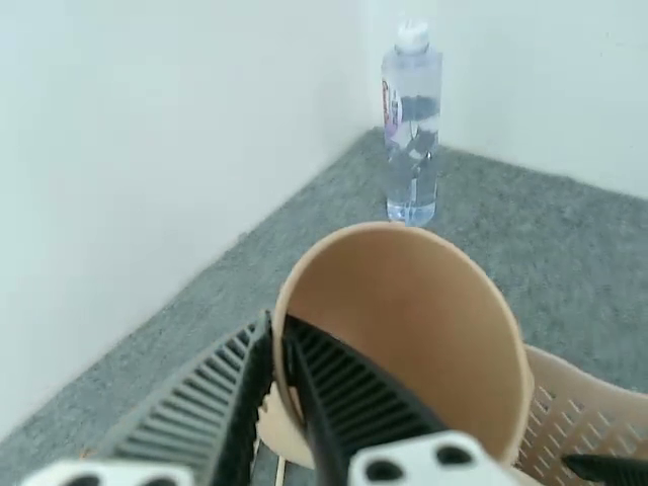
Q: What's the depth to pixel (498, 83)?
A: about 0.60 m
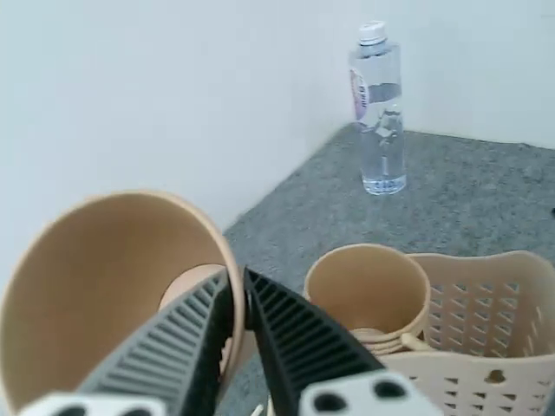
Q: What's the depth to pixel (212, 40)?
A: about 0.51 m
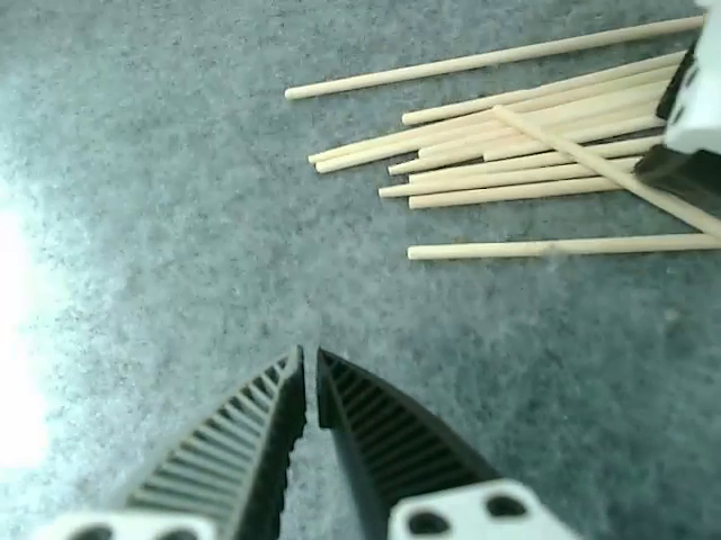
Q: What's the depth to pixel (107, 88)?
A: about 0.31 m
